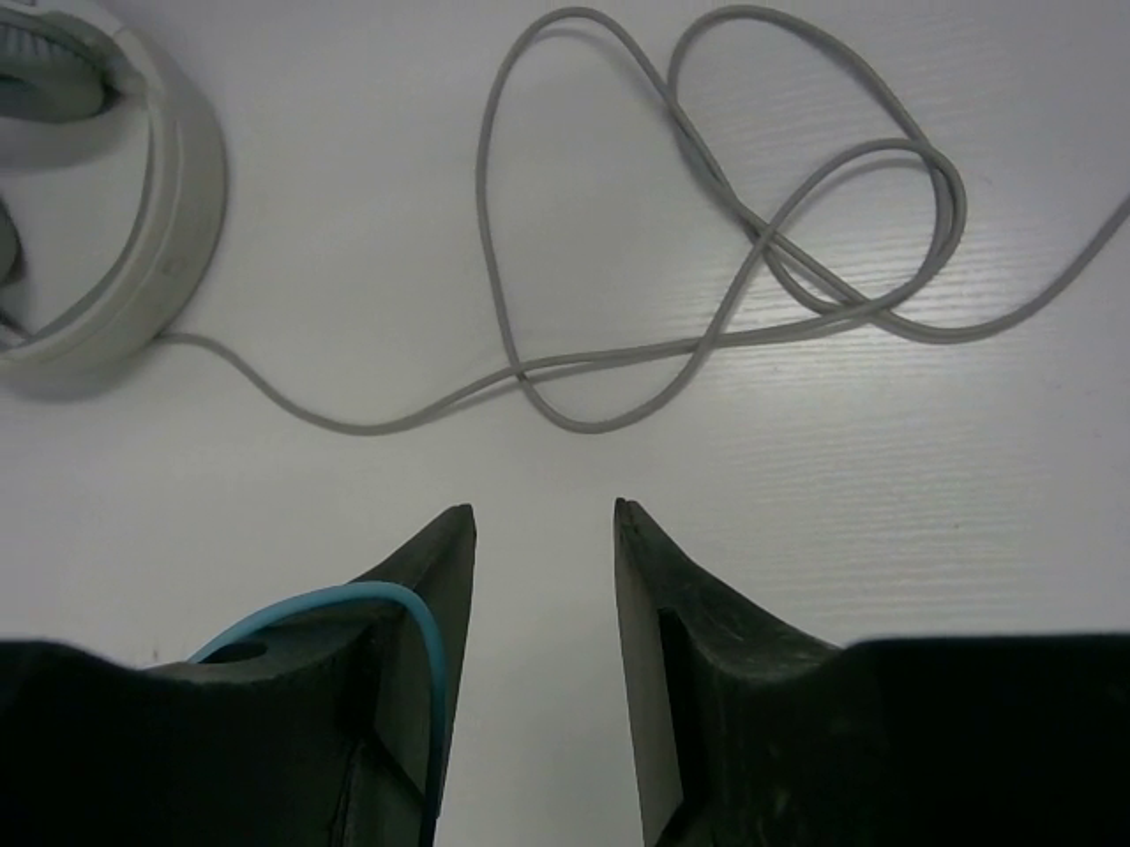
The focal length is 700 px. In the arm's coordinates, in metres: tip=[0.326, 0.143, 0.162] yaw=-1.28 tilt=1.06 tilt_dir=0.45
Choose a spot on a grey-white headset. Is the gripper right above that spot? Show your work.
Grey-white headset: at (73, 57)
Spot straight below the gripper: (648, 528)
Offset right in the picture ≈ -0.256 m
Offset up in the picture ≈ 0.223 m
Picture right, in the arm's axes = (cos(yaw), sin(yaw)) = (cos(-1.28), sin(-1.28)) = (0.287, -0.958)
Picture up, in the arm's axes = (-sin(yaw), cos(yaw)) = (0.958, 0.287)
Move = offset right × picture right + offset up × picture up = -0.256 × (0.287, -0.958) + 0.223 × (0.958, 0.287) = (0.140, 0.309) m
Target = tip + move = (0.326, 0.143) + (0.140, 0.309) = (0.466, 0.452) m
Distance to move = √(0.140² + 0.309²) = 0.339 m
Lined up (within 0.02 m)? 0.339 ≥ 0.02, so no
